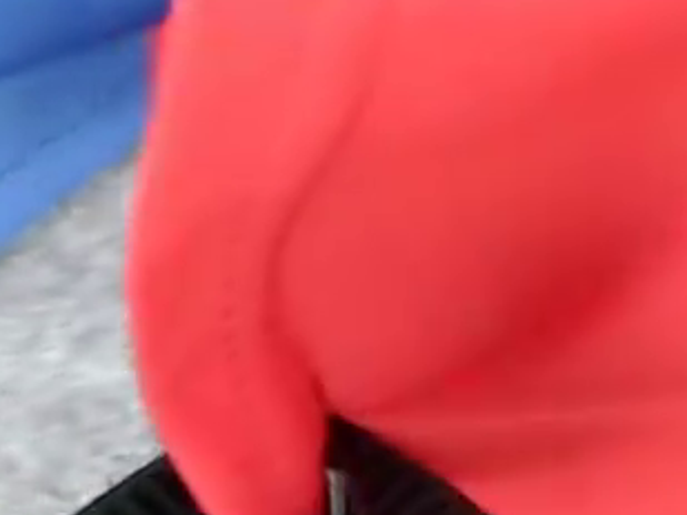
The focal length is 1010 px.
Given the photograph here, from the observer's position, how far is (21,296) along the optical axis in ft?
0.344

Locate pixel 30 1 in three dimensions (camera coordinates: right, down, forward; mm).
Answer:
(-21, -17, 68)

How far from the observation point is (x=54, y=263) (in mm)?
103

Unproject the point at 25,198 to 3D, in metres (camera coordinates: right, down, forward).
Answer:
(-0.030, -0.006, 0.094)

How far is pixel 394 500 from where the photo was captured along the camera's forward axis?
0.103 metres

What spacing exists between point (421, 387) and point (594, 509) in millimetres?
26

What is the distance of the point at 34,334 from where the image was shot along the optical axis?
0.107 metres

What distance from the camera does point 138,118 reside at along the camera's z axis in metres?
0.091

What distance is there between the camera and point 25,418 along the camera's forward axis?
0.369ft

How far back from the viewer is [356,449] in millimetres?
111

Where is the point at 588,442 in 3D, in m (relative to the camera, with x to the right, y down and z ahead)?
(0.028, 0.021, 0.117)

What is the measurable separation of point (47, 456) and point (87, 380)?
0.012 m

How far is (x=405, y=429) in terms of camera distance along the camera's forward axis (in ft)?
0.383

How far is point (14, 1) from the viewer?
0.220 feet
